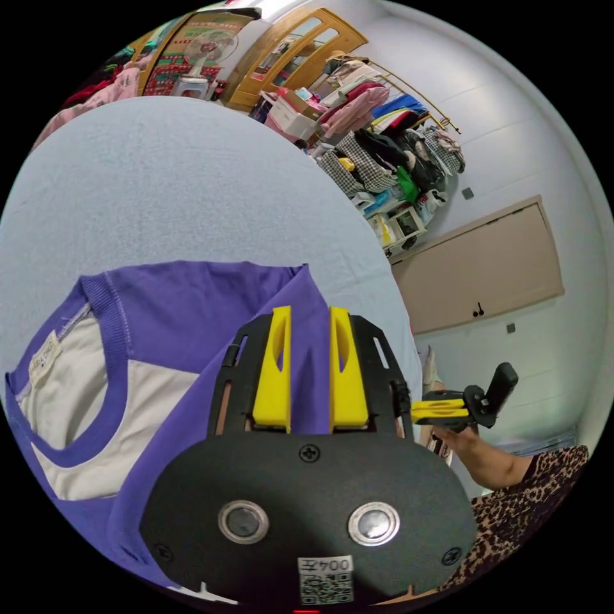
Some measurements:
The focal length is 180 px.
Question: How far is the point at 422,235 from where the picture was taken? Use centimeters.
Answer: About 169.1 centimeters

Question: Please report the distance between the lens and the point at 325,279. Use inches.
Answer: About 11.4 inches

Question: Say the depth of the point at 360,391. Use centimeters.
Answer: About 7.0 centimeters

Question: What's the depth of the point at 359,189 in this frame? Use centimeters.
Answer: About 106.9 centimeters

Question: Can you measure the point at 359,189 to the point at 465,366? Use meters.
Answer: About 2.388 meters

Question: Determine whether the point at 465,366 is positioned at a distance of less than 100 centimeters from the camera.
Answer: No

